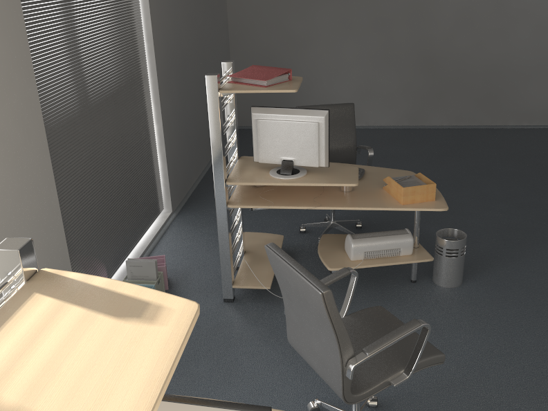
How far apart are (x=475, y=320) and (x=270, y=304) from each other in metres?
1.34

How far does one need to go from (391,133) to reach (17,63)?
5695mm

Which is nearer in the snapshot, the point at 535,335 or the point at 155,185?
the point at 535,335

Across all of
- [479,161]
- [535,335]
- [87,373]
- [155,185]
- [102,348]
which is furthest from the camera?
[479,161]

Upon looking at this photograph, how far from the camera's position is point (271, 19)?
7.93 metres

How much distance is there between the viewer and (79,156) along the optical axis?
3937 millimetres

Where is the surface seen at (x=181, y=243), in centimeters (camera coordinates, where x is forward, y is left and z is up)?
(517, 78, -32)

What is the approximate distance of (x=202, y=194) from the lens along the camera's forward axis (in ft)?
20.4

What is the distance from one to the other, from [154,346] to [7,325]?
1.18 feet

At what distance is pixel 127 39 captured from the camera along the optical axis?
472 centimetres

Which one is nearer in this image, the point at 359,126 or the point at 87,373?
the point at 87,373

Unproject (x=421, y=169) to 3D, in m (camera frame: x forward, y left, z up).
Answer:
(6.68, -1.60, 0.39)

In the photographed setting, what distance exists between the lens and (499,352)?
3.61 metres

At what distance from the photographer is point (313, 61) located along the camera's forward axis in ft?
26.5

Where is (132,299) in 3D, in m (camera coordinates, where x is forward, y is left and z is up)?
(1.45, 0.34, -0.22)

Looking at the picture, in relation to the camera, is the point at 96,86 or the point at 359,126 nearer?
the point at 96,86

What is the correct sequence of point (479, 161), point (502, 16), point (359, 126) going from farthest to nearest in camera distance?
point (359, 126) > point (502, 16) > point (479, 161)

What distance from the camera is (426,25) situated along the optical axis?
25.3 ft

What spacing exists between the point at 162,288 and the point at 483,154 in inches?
172

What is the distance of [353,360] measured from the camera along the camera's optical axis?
246 cm

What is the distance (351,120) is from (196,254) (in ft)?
5.52

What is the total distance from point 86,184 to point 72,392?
304cm

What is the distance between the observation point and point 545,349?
3.63m
